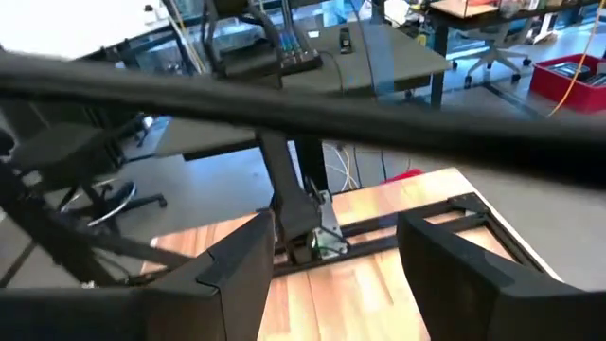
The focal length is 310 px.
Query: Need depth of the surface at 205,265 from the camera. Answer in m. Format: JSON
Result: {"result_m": 0.067}
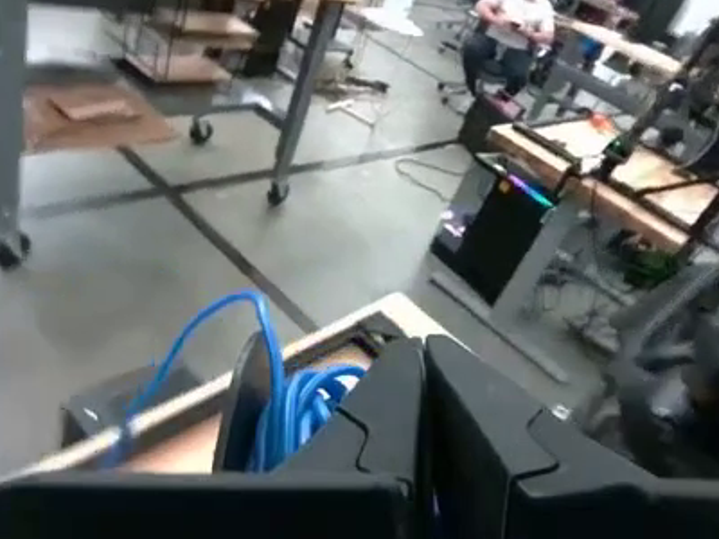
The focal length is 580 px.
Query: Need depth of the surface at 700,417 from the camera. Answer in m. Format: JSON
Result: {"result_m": 0.228}
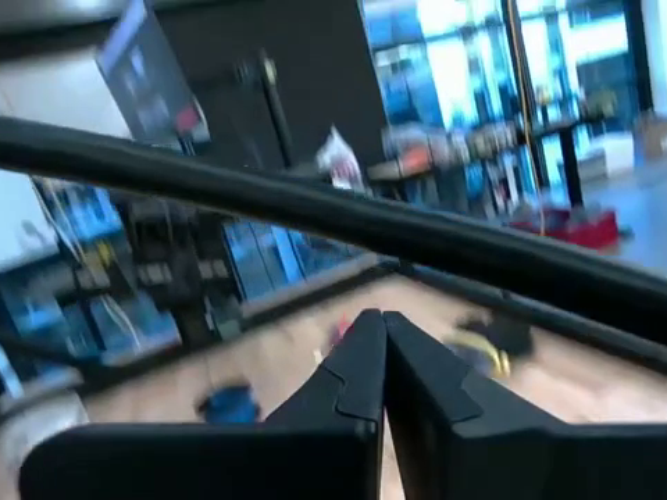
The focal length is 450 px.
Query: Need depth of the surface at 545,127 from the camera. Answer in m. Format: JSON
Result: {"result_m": 2.575}
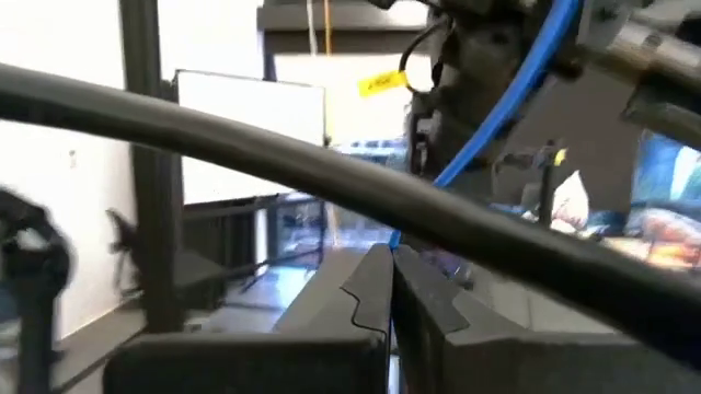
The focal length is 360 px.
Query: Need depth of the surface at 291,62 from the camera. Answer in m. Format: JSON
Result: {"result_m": 3.168}
